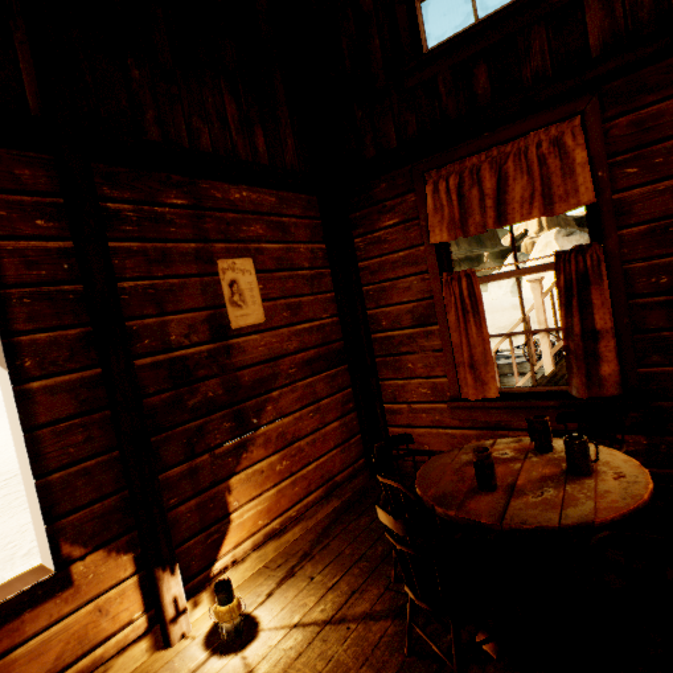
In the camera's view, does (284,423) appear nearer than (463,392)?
Yes

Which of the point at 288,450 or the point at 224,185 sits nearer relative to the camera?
the point at 224,185

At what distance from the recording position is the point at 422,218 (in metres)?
3.94

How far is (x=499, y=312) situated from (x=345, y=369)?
88.3ft

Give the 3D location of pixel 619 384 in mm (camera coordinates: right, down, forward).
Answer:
(2102, 355, 3312)

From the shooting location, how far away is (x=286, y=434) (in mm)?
3605

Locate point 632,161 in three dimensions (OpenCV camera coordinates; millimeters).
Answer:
(2020, -1199, 3058)

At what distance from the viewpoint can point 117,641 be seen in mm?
2328

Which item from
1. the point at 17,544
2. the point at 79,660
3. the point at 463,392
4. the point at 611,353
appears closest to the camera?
the point at 79,660

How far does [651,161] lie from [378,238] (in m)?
2.11

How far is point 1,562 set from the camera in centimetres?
487

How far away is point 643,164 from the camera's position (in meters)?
3.03

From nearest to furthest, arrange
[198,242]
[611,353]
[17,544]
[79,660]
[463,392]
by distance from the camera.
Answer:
[79,660], [198,242], [611,353], [463,392], [17,544]

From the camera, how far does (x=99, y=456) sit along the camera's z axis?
236 centimetres

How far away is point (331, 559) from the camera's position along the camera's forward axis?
3.15 m

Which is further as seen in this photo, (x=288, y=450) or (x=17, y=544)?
(x=17, y=544)

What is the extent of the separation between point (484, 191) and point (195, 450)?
3009 millimetres

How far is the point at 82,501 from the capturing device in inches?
89.1

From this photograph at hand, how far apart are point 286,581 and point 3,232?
9.21ft

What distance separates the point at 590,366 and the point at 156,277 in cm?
328

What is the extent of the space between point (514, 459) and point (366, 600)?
4.19 ft

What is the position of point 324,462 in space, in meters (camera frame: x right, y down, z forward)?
(-0.12, 1.18, 3.97)

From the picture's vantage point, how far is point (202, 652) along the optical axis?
95.2 inches
